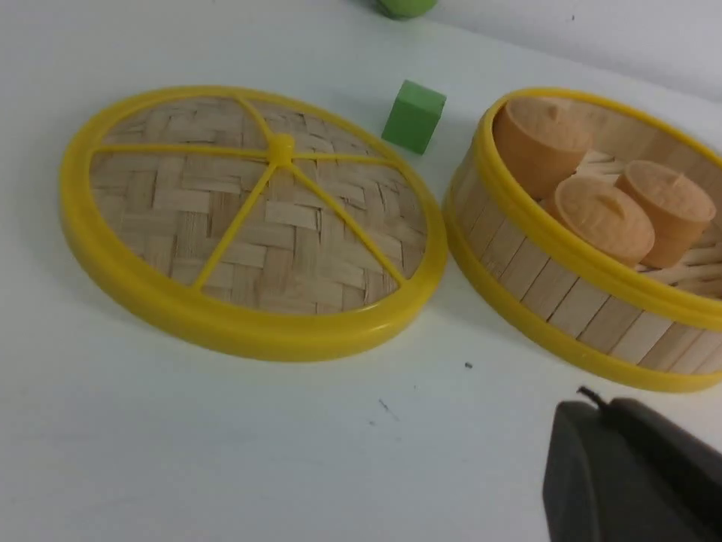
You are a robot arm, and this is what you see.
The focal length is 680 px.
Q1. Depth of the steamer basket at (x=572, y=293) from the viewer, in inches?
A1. 14.7 inches.

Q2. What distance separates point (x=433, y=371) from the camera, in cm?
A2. 35.2 centimetres.

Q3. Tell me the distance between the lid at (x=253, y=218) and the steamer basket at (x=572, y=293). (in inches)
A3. 6.9 inches.

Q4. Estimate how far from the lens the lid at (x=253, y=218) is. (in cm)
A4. 34.5 centimetres.

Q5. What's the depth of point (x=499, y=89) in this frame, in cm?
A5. 64.9 centimetres.

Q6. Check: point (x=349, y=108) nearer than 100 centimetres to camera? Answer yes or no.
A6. Yes.

